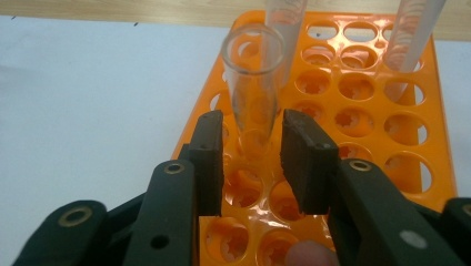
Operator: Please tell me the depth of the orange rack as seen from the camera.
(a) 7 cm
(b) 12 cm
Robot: (b)
